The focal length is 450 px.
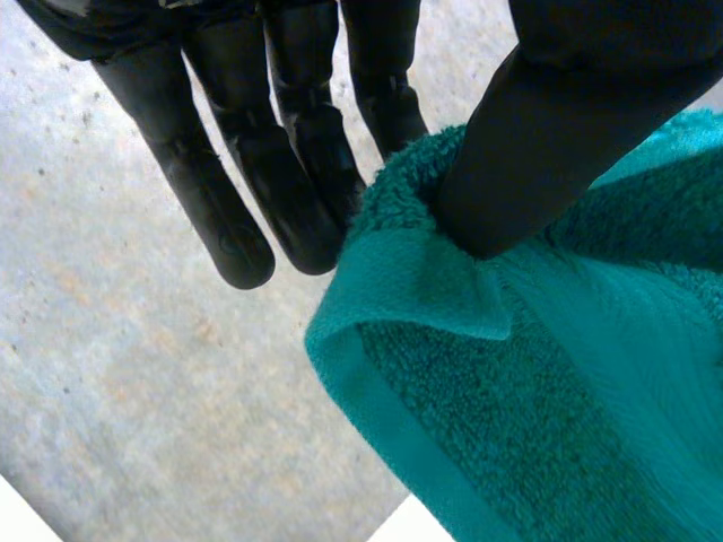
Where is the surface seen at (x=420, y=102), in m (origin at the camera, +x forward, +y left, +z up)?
(0.784, -0.103, 0.307)

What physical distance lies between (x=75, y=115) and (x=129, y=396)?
435mm

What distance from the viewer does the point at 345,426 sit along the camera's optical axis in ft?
2.285

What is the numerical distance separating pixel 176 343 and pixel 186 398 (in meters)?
0.082

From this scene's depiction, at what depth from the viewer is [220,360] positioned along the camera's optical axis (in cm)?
67.1

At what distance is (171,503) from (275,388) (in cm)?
21.5

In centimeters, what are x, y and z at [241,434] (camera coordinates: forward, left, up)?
(66.4, 18.3, -24.0)

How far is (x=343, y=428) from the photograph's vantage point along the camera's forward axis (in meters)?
0.695

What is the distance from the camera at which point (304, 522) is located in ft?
2.185

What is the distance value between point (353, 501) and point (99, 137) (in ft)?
2.247

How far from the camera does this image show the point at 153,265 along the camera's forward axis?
66.9cm

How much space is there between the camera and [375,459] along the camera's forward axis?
0.700 meters

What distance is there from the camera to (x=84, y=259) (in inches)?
25.65

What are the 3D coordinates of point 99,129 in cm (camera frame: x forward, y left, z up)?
(67.8, 40.5, 22.5)

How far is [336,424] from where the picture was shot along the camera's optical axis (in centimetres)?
69.3

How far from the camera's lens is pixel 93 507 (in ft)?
2.024

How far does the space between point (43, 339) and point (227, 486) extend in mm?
340

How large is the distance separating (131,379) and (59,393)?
0.097 m
